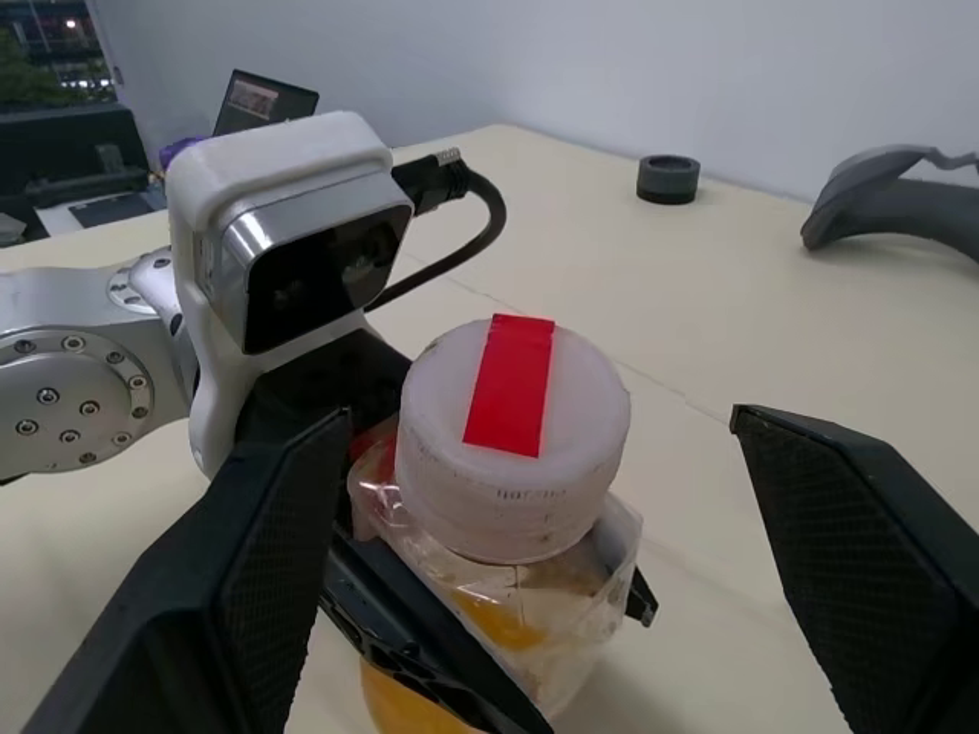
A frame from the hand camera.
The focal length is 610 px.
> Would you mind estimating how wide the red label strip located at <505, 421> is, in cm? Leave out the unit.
1.2
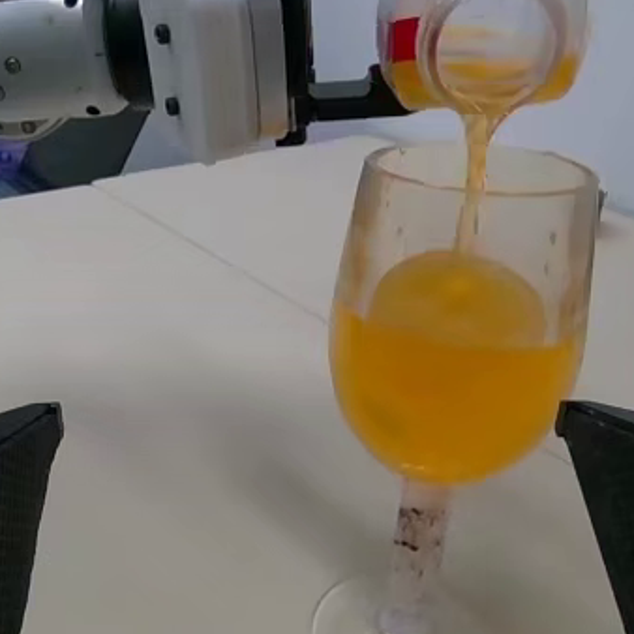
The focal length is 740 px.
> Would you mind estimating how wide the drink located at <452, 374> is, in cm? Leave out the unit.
5.9
